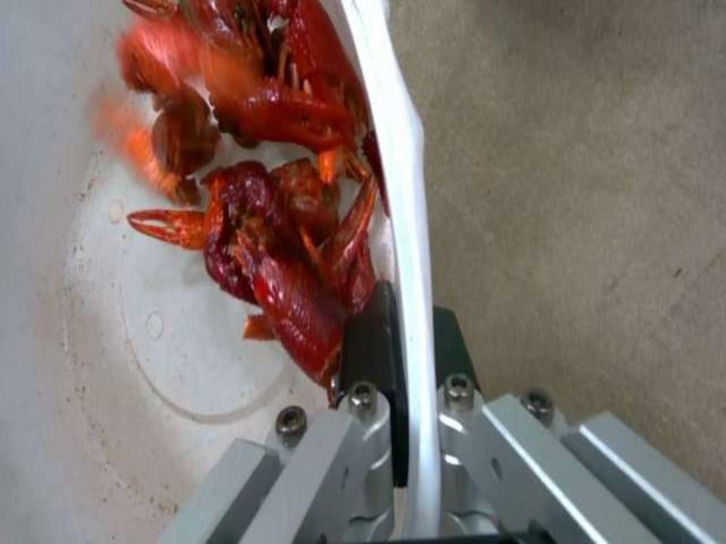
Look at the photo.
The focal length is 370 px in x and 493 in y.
**how far away is the spot at (475, 57) from the camera in this shot**
That's 69.7 cm.

**how far away is the spot at (650, 247) from the camera in this shot**
That's 56.9 cm.

**how far away is the spot at (566, 103) from the camera in this shot**
That's 61.7 cm.

**how far away is the spot at (496, 105) from the camera in this shot**
That's 68.2 cm.

**how far away is the spot at (535, 251) from the camera in this shot**
That's 65.6 cm.

**how far away is the spot at (599, 149) from the camera in this shot**
That's 59.7 cm.

**What's the camera depth reading for the spot at (451, 259)?**
Around 74.8 cm.

